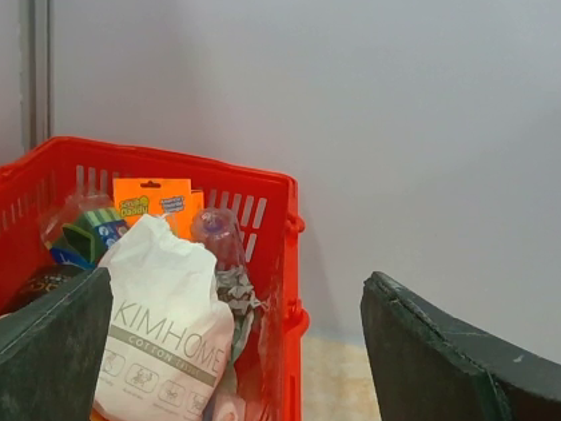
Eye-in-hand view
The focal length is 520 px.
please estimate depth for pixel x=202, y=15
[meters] 0.606m
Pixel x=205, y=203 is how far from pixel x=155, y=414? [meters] 0.326m
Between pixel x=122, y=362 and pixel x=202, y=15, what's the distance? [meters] 0.412m
